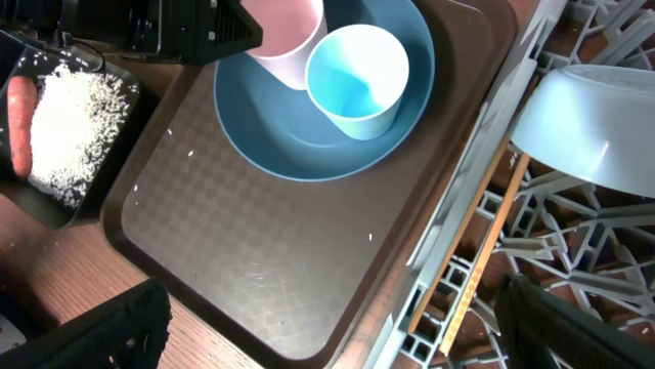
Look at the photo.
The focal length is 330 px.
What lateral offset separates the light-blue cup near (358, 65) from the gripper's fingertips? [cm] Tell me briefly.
Close to 2.8 cm right.

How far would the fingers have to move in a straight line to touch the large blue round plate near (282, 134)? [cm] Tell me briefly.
Distance is 26.3 cm.

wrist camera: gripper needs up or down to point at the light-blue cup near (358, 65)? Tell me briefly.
Needs to go up.

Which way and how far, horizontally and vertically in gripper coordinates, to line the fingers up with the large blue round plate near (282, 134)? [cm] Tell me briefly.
Go 4.4 cm left and 2.6 cm down.

